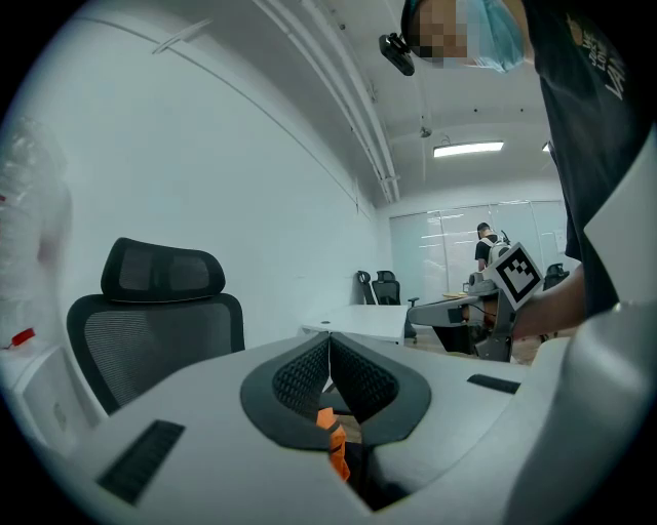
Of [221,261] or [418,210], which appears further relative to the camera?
[418,210]

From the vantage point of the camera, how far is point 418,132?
7.828 feet

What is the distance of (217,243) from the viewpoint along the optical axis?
0.586 metres

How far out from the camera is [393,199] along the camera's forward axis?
365.7 centimetres

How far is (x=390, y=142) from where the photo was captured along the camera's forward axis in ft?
9.011

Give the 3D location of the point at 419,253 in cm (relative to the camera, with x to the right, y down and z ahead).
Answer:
(208.8, -9.3, 329.2)

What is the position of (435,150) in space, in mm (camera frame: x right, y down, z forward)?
(1859, -1883, 2059)

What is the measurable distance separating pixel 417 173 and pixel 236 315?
14.990 ft

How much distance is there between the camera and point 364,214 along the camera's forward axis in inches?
109.63

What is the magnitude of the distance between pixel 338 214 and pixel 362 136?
46.60 inches

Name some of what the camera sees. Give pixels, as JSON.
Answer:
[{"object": "bag", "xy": [334, 442]}]

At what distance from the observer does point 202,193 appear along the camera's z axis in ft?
1.731

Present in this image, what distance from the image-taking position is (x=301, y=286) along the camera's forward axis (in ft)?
3.478

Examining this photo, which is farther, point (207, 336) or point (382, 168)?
point (382, 168)

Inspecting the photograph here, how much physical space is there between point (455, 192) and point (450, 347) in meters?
4.392

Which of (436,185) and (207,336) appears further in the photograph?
(436,185)

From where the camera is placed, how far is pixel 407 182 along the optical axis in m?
3.540

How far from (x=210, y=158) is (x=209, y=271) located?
543mm
